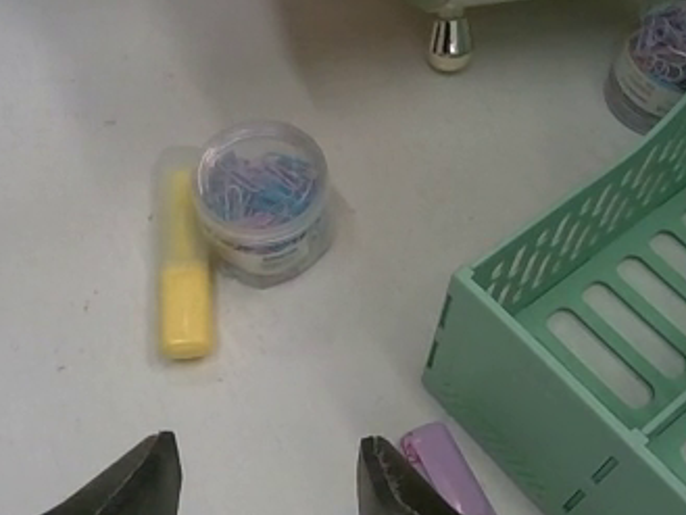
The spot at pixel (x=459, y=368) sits 324 millimetres from the camera.
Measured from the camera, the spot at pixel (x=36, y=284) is 382 millimetres away.
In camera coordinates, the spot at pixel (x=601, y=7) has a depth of 501 millimetres.
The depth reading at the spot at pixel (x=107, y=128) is 437 millimetres.
